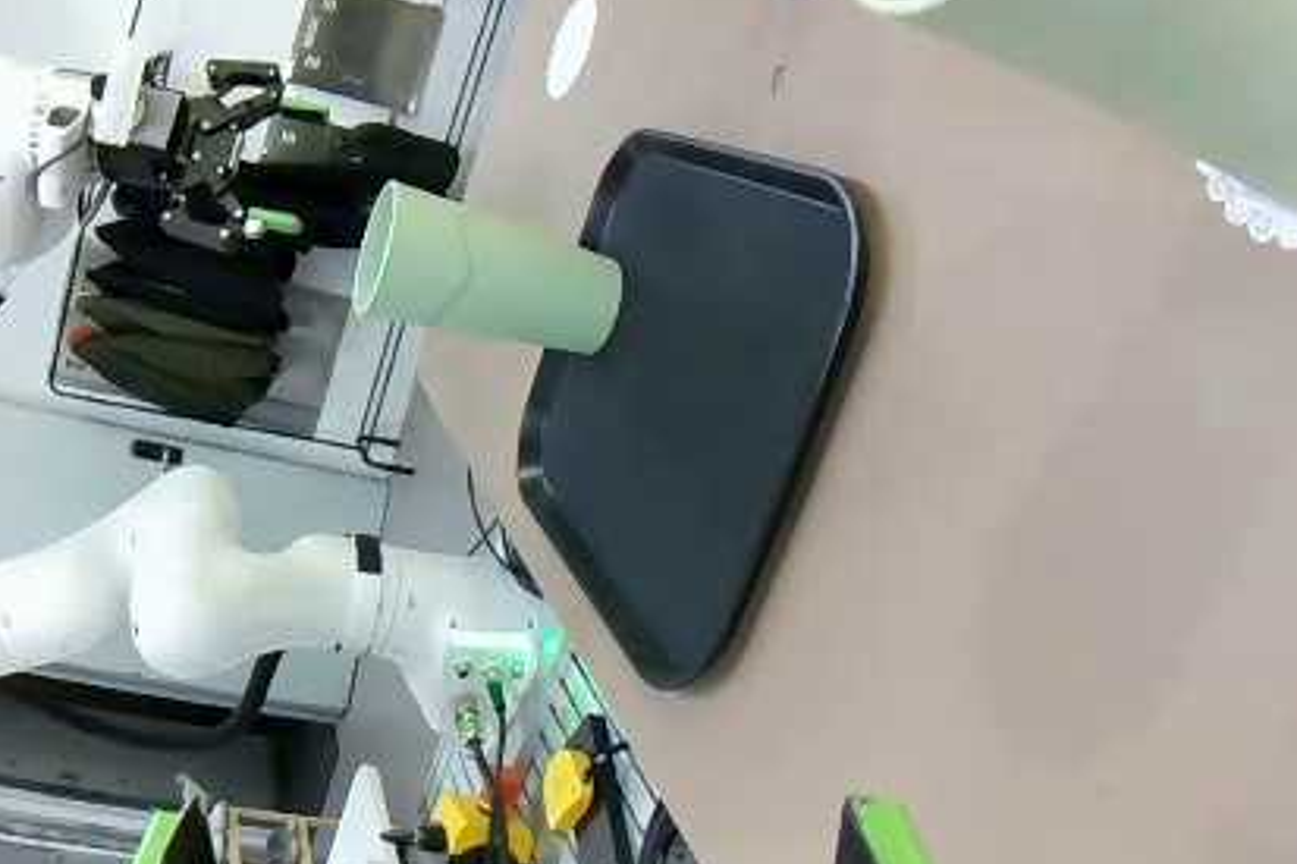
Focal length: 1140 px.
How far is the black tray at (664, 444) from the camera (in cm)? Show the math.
True size ≈ 26.5 cm
Edge pixels: (609, 625), (760, 159)
Size in the image = √((760 - 609)² + (625 - 159)²) = 490 px
Depth = focal length × true size / size in the image = 1140 × 26.5 / 490 = 61.7 cm
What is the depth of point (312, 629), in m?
1.047
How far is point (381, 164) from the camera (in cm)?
402.7
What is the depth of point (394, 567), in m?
1.069
